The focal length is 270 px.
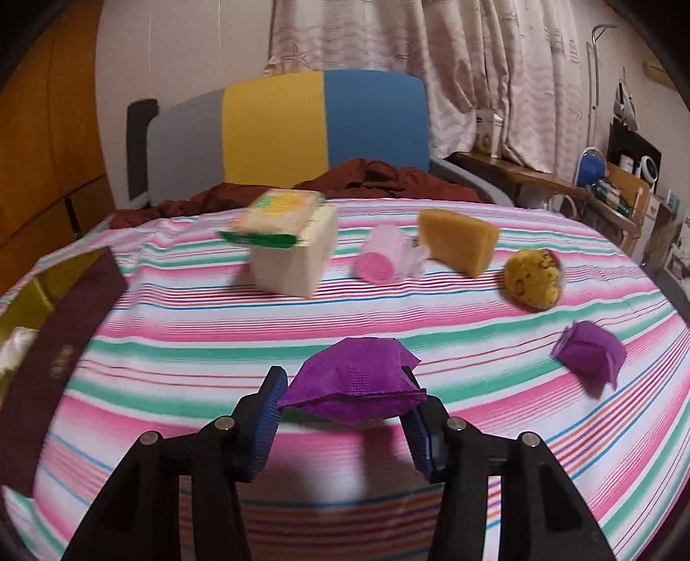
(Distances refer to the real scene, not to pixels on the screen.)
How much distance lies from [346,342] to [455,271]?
0.182 meters

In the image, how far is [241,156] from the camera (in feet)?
2.603

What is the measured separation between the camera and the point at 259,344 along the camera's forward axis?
17.6 cm

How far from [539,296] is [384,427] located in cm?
17.5

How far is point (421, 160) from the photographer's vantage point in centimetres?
84.1

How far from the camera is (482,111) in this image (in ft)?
2.662

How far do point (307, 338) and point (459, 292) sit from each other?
13.9 cm

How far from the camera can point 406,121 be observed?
775 millimetres

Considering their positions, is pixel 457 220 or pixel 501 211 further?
pixel 501 211

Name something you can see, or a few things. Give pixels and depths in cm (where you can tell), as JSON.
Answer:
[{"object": "green-yellow packet", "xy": [277, 215], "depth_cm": 18.5}, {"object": "tan sponge wedge", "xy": [462, 246], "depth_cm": 22.9}, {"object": "pink roll", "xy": [380, 259], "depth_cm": 21.6}, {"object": "cluttered shelf", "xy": [613, 190]}, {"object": "brown cloth", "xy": [367, 177], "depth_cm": 55.6}, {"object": "striped tablecloth", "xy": [216, 345], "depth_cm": 17.3}]

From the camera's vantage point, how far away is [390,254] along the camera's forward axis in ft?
0.704

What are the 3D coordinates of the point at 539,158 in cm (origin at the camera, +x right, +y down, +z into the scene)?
(98.2, -69.5, 86.9)

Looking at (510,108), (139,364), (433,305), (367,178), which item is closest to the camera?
(139,364)

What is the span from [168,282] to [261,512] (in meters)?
0.235

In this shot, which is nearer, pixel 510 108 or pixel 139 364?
pixel 139 364

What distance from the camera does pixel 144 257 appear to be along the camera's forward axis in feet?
0.898

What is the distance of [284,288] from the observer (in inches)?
8.42

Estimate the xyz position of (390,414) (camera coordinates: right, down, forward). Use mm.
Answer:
(19, 41, 90)
